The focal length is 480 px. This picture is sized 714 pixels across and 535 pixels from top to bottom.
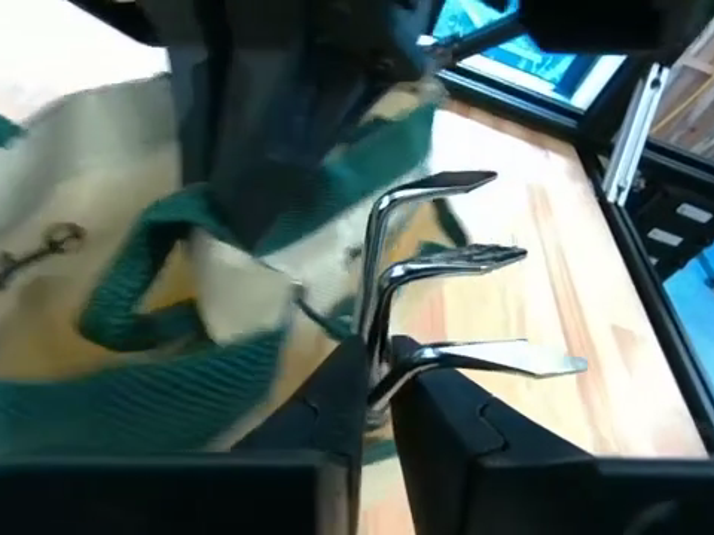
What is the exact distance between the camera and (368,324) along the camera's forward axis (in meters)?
0.11

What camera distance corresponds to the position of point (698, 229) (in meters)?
0.65

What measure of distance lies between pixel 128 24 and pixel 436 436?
175 millimetres

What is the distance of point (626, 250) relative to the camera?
0.47m

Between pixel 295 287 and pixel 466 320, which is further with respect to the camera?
pixel 466 320

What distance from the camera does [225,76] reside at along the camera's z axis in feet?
0.41

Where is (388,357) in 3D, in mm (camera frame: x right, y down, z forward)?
(6, 19, 100)

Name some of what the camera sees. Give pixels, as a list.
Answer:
- three-tined fork [445,268]

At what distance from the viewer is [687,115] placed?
317.0 centimetres

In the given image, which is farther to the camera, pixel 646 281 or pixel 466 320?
pixel 646 281

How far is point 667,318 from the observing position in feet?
1.35

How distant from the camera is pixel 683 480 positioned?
36mm

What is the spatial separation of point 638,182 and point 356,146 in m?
0.62

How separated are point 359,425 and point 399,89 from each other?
98 millimetres

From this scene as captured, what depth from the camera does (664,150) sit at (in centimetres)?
64.6

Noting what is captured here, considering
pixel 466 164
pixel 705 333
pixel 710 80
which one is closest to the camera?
pixel 466 164

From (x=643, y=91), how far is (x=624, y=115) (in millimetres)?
34

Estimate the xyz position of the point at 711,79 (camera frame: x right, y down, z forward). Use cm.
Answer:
(215.1, -114.4, 303.6)
